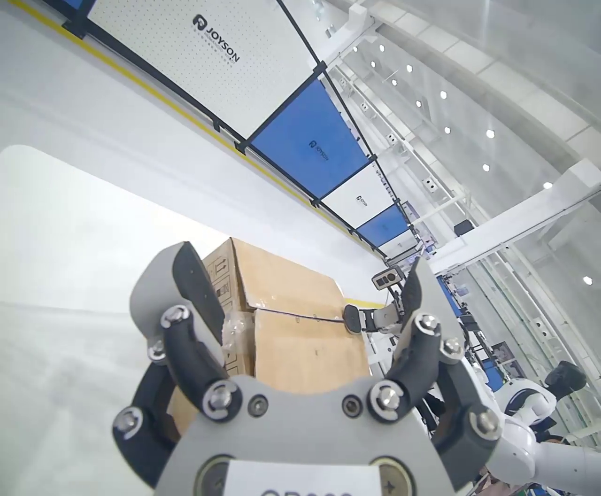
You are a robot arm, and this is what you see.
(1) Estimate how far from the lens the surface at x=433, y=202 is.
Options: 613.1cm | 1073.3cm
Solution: 613.1cm
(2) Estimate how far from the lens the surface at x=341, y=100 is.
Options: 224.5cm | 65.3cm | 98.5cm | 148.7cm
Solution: 224.5cm
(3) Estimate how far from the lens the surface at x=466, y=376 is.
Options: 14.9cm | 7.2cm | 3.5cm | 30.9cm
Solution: 7.2cm
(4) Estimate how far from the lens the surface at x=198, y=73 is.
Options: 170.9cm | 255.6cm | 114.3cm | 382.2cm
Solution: 170.9cm
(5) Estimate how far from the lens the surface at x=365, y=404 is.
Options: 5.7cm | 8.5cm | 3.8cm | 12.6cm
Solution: 5.7cm
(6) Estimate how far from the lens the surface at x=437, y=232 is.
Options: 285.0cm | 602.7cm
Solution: 602.7cm
